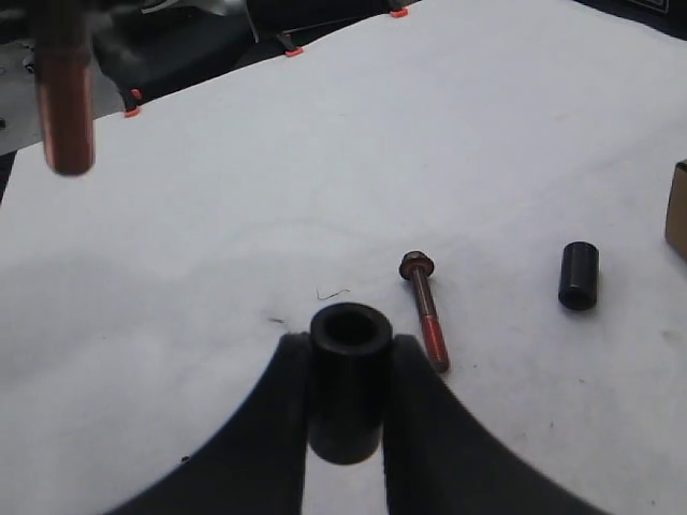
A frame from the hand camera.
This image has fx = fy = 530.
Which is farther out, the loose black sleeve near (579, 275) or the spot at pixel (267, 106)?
the spot at pixel (267, 106)
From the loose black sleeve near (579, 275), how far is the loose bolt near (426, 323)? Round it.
~8 cm
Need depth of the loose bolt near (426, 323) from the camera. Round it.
~27 cm
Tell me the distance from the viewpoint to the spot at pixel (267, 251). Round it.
~36 cm
